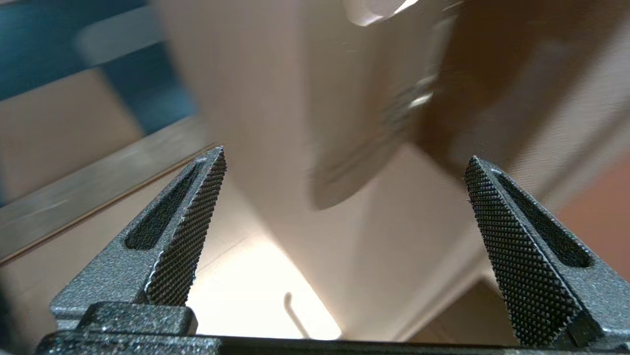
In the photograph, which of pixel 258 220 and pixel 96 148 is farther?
pixel 96 148

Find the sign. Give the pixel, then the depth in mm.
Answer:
(364, 152), 310 mm

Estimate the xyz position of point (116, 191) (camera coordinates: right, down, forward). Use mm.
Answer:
(-777, 49, 1232)

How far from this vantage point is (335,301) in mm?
746

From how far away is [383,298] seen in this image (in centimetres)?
47.0

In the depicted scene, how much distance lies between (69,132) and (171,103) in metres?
0.469

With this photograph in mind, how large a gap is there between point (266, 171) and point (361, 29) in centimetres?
48.3

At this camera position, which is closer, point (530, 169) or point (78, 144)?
point (530, 169)

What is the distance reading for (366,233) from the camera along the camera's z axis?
40.2 centimetres

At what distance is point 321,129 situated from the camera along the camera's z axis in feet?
1.200

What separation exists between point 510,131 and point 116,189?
54.48 inches

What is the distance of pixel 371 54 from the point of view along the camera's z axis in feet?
0.764

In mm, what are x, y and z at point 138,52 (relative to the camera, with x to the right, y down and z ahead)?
(-1004, -713, 1791)

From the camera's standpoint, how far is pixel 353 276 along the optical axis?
1.771 feet

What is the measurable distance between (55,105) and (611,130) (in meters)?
2.053

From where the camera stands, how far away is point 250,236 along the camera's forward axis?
112.9 cm

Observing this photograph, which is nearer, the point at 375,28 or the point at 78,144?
the point at 375,28

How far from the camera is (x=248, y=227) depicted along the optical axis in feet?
3.776
